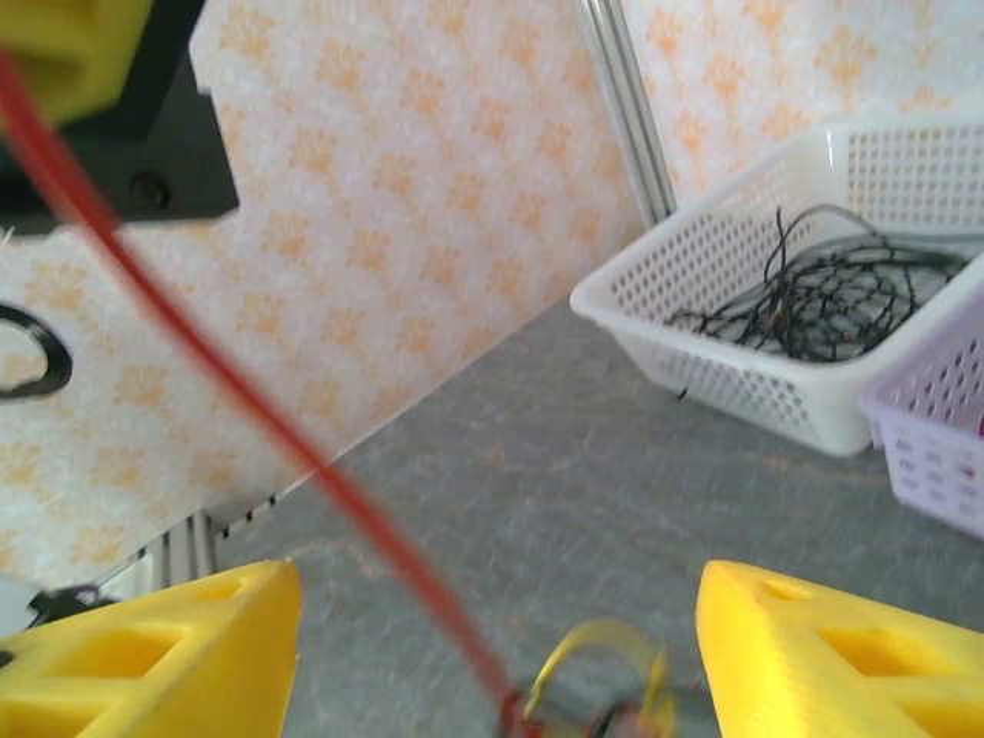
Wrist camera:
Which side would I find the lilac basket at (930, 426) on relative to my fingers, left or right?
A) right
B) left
A) right
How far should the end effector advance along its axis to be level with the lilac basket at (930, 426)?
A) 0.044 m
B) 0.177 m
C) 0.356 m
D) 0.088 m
B) 0.177 m
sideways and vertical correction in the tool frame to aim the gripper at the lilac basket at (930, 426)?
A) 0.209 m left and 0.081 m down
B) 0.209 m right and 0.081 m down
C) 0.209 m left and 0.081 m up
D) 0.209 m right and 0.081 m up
B) 0.209 m right and 0.081 m down
